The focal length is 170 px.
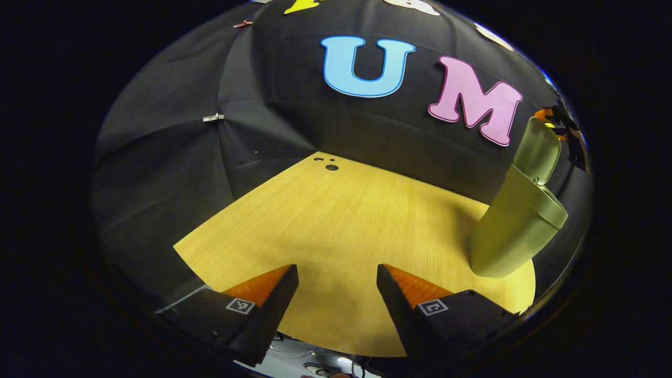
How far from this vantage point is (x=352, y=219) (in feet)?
1.442

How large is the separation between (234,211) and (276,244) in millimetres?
169

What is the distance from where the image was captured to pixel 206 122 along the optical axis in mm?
444

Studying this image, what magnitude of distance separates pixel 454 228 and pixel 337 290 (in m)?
0.442

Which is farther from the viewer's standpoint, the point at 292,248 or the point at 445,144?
the point at 445,144

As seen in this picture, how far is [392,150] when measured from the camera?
0.625 meters

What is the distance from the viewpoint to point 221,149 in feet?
1.873

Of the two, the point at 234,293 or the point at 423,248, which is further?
the point at 423,248

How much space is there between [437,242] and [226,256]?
0.528 meters

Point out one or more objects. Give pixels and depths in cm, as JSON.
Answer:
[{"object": "wooden desktop", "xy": [341, 230], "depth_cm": 40.0}]

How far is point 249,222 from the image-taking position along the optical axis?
368mm

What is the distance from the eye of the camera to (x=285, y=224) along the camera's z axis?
387 millimetres

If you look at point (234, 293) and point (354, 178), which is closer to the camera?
point (234, 293)

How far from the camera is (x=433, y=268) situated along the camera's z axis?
319 mm

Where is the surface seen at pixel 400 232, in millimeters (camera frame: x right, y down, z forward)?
(172, 117, 421)

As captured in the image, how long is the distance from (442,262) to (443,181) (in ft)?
1.410

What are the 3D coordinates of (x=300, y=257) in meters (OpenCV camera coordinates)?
(-0.074, 0.147, 0.315)

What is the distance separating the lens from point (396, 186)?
0.640 m
